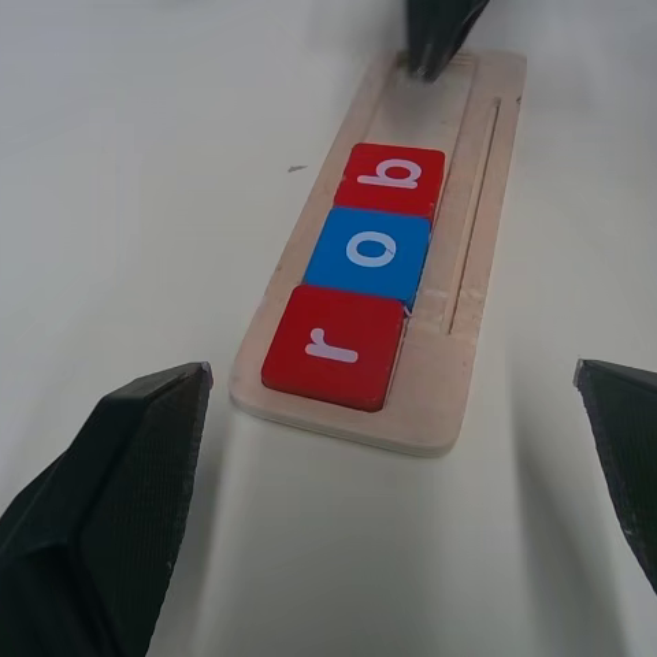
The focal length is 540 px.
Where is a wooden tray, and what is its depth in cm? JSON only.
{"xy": [463, 115], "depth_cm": 19.8}
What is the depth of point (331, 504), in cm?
12.4
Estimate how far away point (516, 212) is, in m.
0.175
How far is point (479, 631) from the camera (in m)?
0.110
